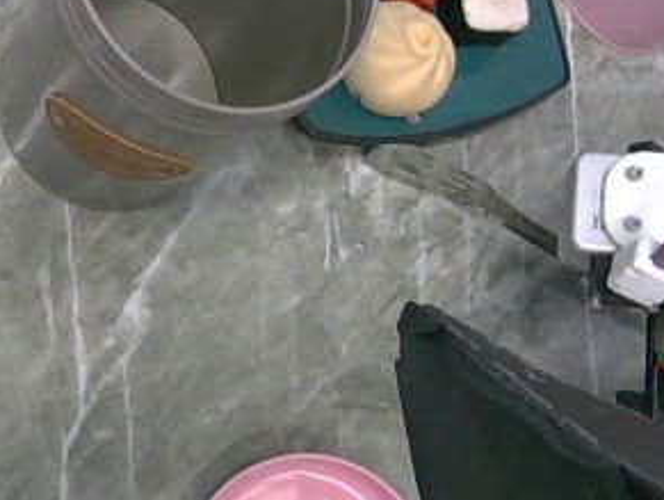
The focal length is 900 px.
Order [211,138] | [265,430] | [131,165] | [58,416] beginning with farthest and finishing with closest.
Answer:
[265,430]
[58,416]
[131,165]
[211,138]

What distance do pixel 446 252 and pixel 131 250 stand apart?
16.9 centimetres

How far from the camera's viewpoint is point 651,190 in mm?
347

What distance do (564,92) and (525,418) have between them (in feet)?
1.510

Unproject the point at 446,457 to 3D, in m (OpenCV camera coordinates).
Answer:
(0.015, 0.028, 0.128)

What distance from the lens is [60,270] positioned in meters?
0.383

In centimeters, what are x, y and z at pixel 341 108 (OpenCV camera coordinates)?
(0.3, -6.9, 43.8)

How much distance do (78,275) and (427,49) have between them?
19.6cm

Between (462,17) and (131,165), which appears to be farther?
(462,17)

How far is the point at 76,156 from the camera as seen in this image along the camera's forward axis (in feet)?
1.079

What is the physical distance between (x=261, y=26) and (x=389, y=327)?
0.553ft

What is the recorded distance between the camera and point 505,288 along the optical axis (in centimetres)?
49.5

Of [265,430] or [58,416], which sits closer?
[58,416]

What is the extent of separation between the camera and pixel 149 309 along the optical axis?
0.400 metres

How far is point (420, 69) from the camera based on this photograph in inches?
17.11

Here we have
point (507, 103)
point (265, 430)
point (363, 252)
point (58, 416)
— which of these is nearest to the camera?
point (58, 416)

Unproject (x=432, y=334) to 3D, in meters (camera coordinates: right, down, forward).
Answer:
(0.014, 0.012, 0.136)

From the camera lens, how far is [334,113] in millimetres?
435

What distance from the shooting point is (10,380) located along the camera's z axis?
366 mm

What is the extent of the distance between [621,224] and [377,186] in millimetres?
148

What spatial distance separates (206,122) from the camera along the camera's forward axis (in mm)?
268

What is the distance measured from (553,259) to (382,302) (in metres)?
0.110
